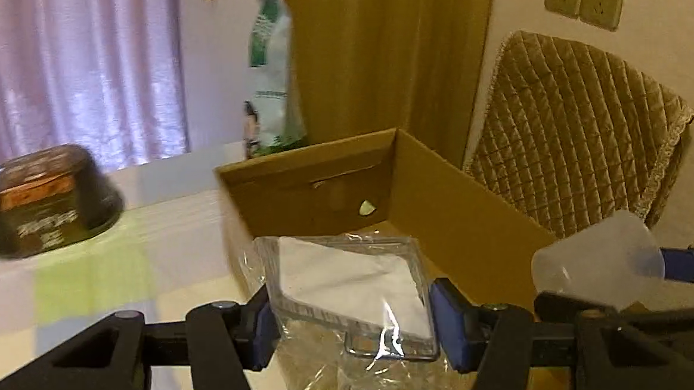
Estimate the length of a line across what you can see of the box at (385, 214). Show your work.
Physical size ≈ 26.5 cm
Edges: (223, 205), (537, 224)
Size in pixels = √((537 − 223)² + (224 − 205)²) = 315 px
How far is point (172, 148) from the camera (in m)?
1.490
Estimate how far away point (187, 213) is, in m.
0.544
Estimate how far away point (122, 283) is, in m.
0.426
